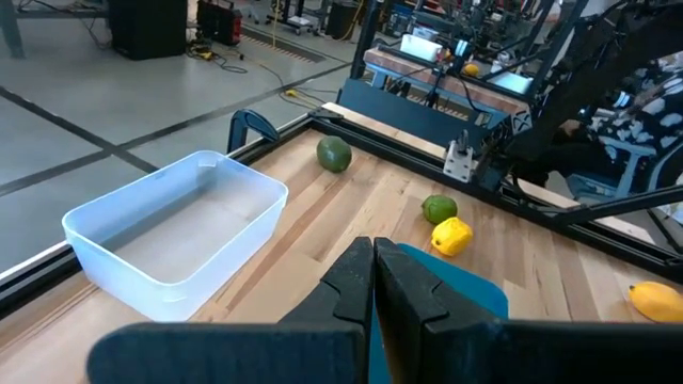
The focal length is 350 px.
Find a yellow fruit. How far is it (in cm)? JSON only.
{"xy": [451, 235], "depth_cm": 46.4}
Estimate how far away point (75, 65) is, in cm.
271.7
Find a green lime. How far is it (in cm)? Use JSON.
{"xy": [440, 207], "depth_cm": 52.7}
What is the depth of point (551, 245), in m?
0.58
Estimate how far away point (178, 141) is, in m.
2.21
